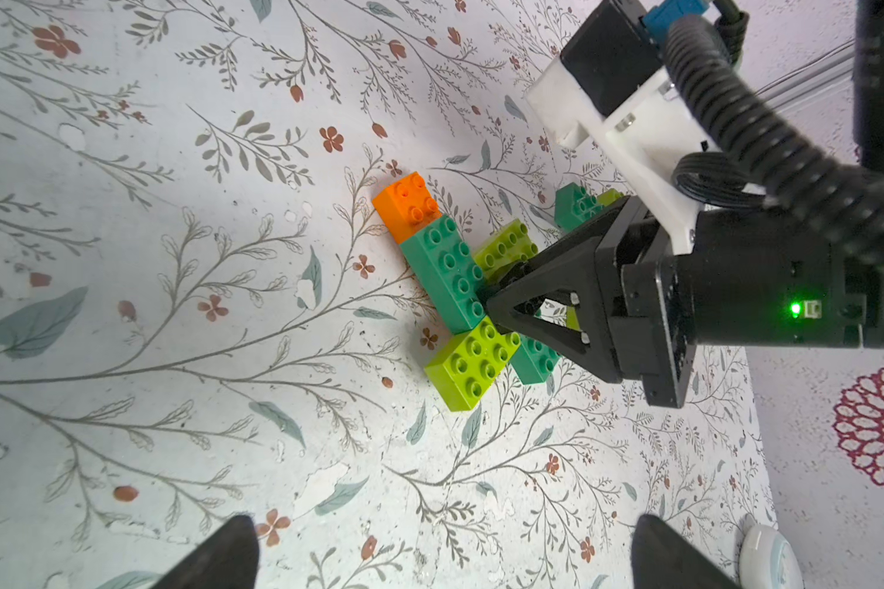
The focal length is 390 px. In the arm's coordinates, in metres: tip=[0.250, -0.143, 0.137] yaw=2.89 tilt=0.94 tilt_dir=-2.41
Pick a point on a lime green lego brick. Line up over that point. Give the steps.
Lime green lego brick: pixel (463, 370)
Spot straight below the gripper: (292, 481)
Gap right in the image ≈ 0.071 m
Gap up in the image ≈ 0.051 m
Image right, in the arm's axes = (cos(yaw), sin(yaw)) = (cos(2.89), sin(2.89)) = (-0.969, 0.249)
Image up, in the arm's axes = (-sin(yaw), cos(yaw)) = (-0.249, -0.969)
Move = gap right × image right + gap up × image up = 0.071 × (-0.969, 0.249) + 0.051 × (-0.249, -0.969) = (-0.081, -0.032) m
New position = tip + move = (0.250, -0.143) + (-0.081, -0.032) = (0.169, -0.175) m
Distance to move = √((-0.081)² + (-0.032)²) = 0.087 m
Lined up before the move (within 0.02 m)? 0.087 ≥ 0.02, so no
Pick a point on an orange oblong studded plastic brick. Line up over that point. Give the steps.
Orange oblong studded plastic brick: pixel (405, 205)
Spot straight below the gripper: (292, 481)
Gap right in the image ≈ 0.042 m
Gap up in the image ≈ 0.144 m
Image right, in the arm's axes = (cos(yaw), sin(yaw)) = (cos(2.89), sin(2.89)) = (-0.969, 0.249)
Image up, in the arm's axes = (-sin(yaw), cos(yaw)) = (-0.249, -0.969)
Move = gap right × image right + gap up × image up = 0.042 × (-0.969, 0.249) + 0.144 × (-0.249, -0.969) = (-0.077, -0.129) m
New position = tip + move = (0.250, -0.143) + (-0.077, -0.129) = (0.173, -0.272) m
Distance to move = √((-0.077)² + (-0.129)²) = 0.150 m
Lined up before the move (within 0.02 m)? 0.150 ≥ 0.02, so no
